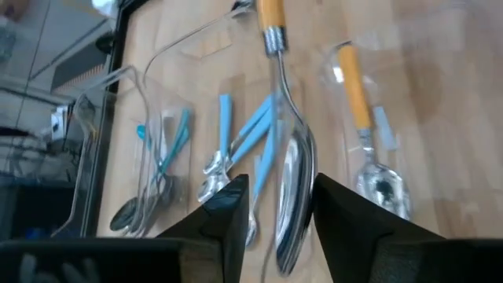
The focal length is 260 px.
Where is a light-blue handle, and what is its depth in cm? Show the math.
Location: (225, 102)
Opposite edges: (225, 94), (225, 156)
Span in pixels = 156 - 94 = 62 px
True span ≈ 8.9 cm
Distance = focal length × true span / span in pixels = 260 × 8.9 / 62 = 37.3 cm
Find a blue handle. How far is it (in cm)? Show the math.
Location: (264, 107)
Opposite edges: (240, 136), (271, 98)
Span in pixels = √((271 - 240)² + (136 - 98)²) = 49 px
True span ≈ 6.1 cm
Distance = focal length × true span / span in pixels = 260 × 6.1 / 49 = 32.4 cm
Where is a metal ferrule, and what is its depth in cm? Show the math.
Location: (275, 34)
Opposite edges: (273, 26), (277, 53)
Span in pixels = √((277 - 273)² + (53 - 26)²) = 27 px
True span ≈ 1.1 cm
Distance = focal length × true span / span in pixels = 260 × 1.1 / 27 = 10.6 cm
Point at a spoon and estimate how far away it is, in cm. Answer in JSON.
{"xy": [381, 187], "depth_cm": 22.5}
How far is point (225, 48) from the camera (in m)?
0.397
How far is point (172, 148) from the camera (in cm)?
40.4
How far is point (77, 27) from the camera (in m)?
3.512
